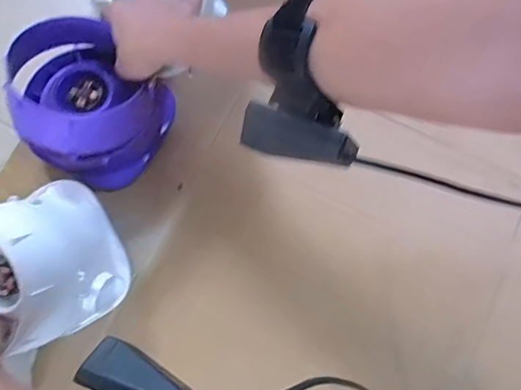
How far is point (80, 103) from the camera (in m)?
0.357
